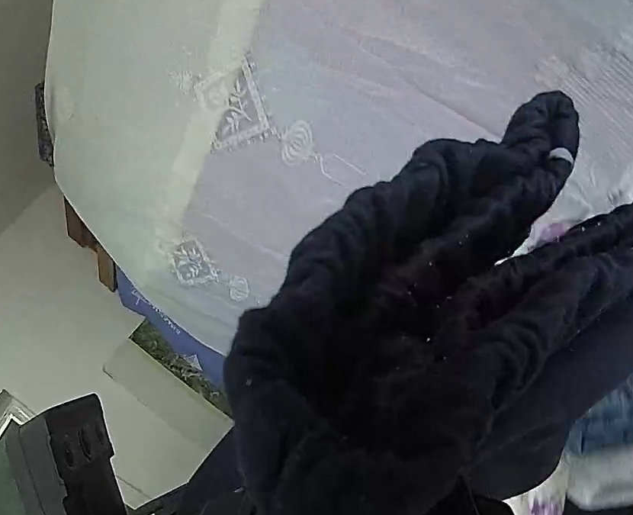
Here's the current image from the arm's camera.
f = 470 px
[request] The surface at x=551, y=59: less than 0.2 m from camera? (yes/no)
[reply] No
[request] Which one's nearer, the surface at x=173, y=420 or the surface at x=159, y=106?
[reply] The closer one is the surface at x=159, y=106.
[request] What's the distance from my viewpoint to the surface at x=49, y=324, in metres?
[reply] 1.77 m.
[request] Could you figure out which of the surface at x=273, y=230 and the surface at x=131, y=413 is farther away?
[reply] Farther: the surface at x=131, y=413
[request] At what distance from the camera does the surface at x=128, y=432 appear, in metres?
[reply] Approximately 1.71 m.
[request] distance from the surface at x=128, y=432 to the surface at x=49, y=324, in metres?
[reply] Just about 0.58 m.
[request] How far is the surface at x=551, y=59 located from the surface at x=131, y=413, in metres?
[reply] ~1.86 m
